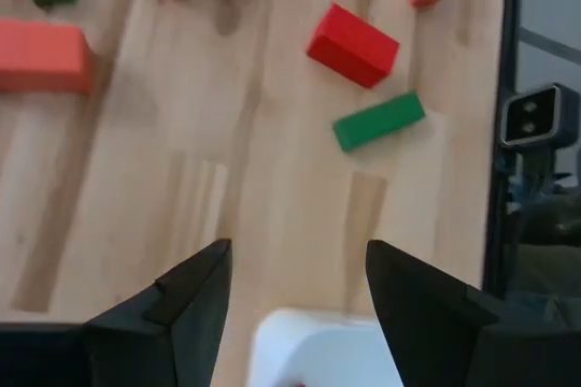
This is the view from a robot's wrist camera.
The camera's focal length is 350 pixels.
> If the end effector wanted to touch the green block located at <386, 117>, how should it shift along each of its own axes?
right 7.6cm; up 2.2cm; forward 17.4cm
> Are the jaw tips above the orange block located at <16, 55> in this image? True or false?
false
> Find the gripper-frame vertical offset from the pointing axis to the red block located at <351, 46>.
up 7.1cm
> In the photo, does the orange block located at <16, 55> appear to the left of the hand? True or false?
true
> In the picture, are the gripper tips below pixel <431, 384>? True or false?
false
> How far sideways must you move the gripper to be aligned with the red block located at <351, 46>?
right 4.5cm
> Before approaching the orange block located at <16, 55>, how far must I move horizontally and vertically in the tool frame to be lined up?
left 15.1cm; up 6.4cm
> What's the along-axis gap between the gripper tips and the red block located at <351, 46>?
17.2cm
